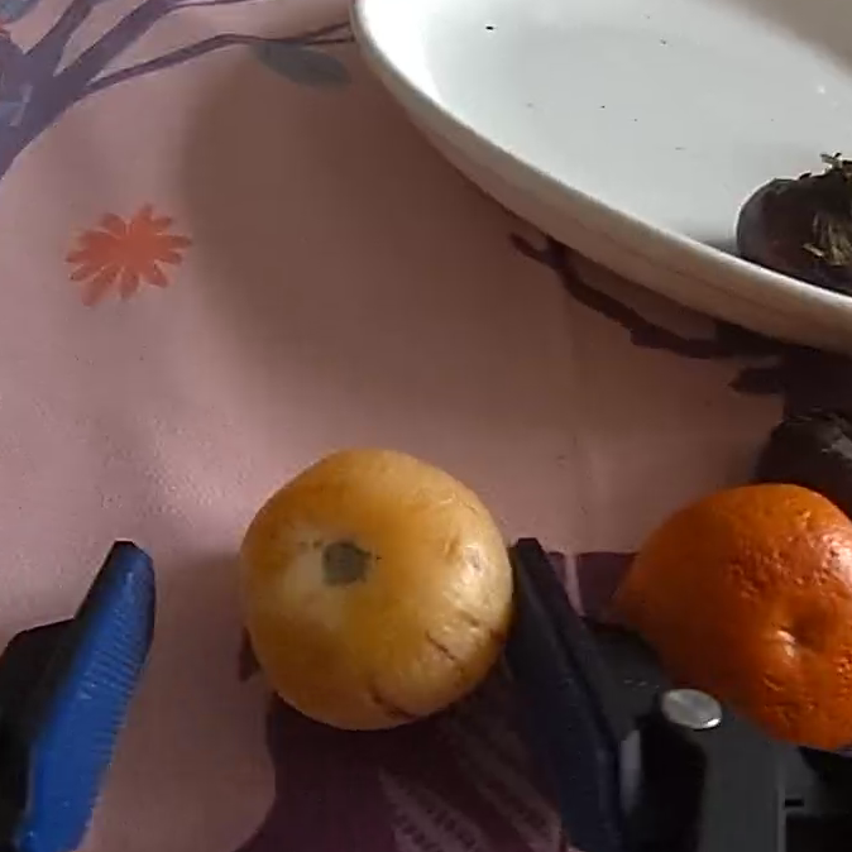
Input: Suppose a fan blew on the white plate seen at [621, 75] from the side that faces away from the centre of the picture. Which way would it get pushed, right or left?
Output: left
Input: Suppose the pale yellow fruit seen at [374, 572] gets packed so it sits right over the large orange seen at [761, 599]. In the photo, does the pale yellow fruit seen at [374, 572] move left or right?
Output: right
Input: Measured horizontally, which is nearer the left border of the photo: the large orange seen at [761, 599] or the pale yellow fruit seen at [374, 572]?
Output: the pale yellow fruit
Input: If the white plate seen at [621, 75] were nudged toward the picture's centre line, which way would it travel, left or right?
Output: left
